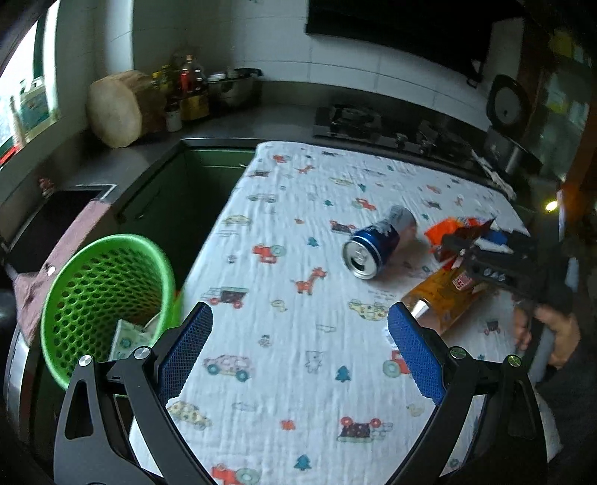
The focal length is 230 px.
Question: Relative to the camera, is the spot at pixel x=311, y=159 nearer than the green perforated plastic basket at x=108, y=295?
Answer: Nope.

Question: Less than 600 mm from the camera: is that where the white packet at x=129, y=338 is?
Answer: Yep.

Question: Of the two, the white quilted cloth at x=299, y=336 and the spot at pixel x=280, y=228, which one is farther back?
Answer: spot at pixel x=280, y=228

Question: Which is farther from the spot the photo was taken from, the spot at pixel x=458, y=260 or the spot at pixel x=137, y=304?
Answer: spot at pixel x=137, y=304

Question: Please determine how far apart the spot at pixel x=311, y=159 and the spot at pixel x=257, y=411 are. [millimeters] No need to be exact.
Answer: 502

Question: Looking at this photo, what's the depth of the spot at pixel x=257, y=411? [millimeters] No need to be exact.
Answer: 175

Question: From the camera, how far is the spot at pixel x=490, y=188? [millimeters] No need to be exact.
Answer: 606

